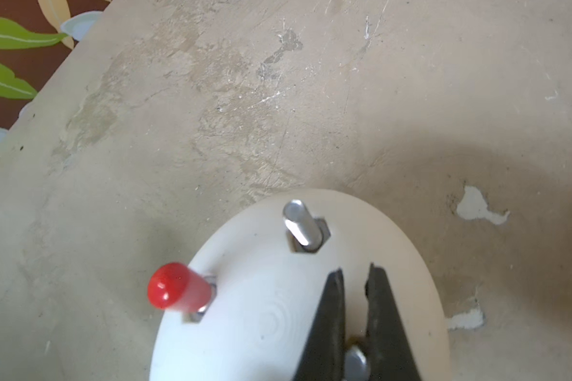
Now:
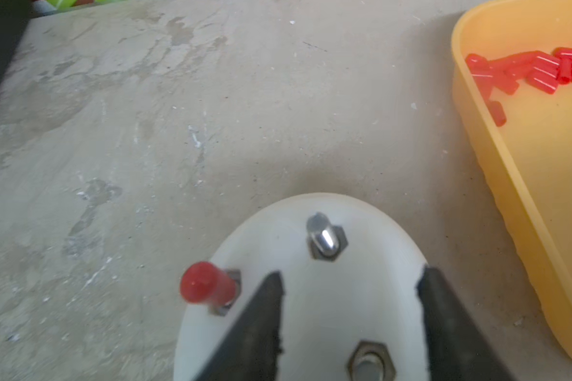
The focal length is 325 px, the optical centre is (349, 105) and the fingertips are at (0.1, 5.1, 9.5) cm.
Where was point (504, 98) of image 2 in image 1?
out of view
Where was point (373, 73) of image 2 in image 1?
out of view
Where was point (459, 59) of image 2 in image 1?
out of view
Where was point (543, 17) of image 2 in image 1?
out of view
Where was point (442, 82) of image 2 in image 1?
out of view
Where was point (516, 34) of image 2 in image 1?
out of view
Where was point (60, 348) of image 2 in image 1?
[236, 132]
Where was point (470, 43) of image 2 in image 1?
out of view
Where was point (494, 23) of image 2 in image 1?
out of view
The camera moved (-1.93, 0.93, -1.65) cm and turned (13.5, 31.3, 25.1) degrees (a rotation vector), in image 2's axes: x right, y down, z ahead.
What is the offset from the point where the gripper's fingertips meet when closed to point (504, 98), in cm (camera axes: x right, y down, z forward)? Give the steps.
Same point in image 1: out of view, so can't triangulate
Depth: about 27.9 cm
Right of the camera = (x - centre x) * depth / focal length = (504 - 349) * 27.9 / 325 = 13.3 cm
Down from the camera = (y - centre y) * depth / focal length = (98 - 105) * 27.9 / 325 = -0.6 cm
Offset = (right, down, depth) - fingertips = (13.3, -0.6, 27.9) - (0.1, 5.1, 9.5) = (13.2, -5.7, 18.4) cm
If I closed now, would that point be between the fingertips? no
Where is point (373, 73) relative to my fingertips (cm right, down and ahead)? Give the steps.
Same point in image 1: out of view, so can't triangulate
Depth: about 31.1 cm
Right of the camera: about 2.2 cm
Down from the camera: about -2.9 cm
Offset = (right, down, depth) - fingertips = (2.2, -2.9, 31.1) - (0.1, 5.1, 9.5) = (2.1, -8.0, 21.6) cm
If I closed now, would that point be between the fingertips? no
